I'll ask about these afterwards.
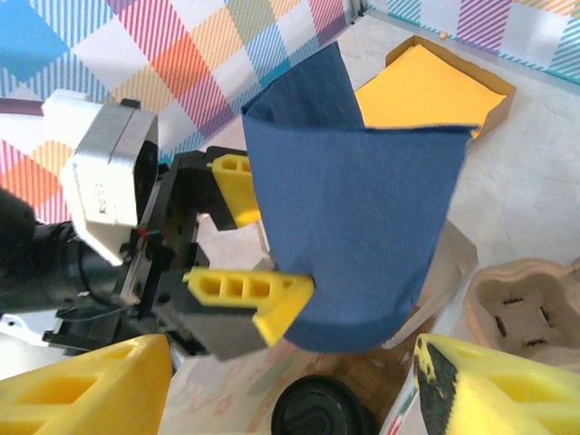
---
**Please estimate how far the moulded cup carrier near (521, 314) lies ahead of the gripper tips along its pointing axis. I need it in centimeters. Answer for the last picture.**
about 22.8 centimeters

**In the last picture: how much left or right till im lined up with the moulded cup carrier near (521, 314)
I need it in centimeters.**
right by 25.1 centimeters

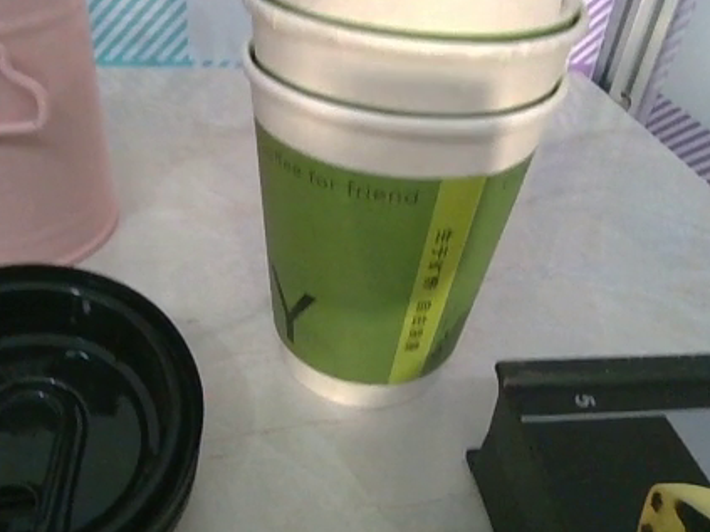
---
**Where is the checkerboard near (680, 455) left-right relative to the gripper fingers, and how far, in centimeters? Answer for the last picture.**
right by 9.2 centimeters

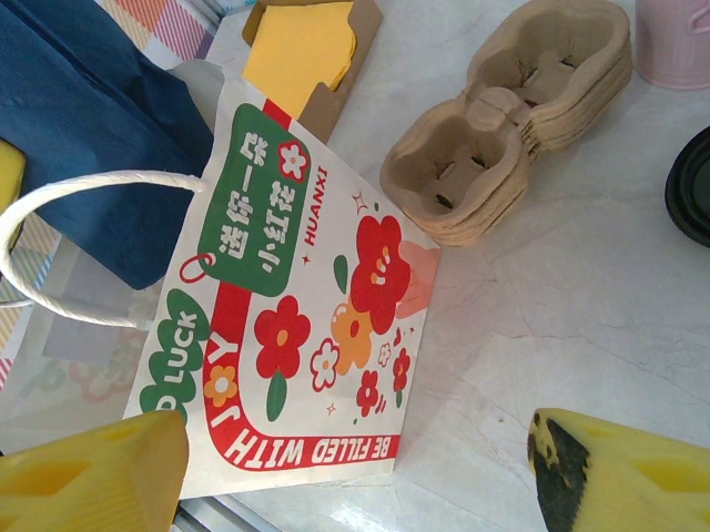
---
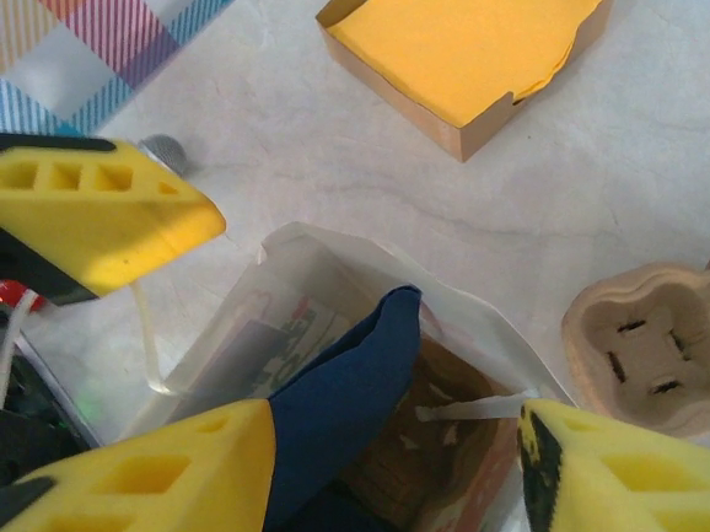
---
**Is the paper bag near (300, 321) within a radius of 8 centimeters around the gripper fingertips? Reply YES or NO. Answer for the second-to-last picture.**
NO

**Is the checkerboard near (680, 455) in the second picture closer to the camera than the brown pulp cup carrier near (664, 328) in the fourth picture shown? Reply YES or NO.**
YES

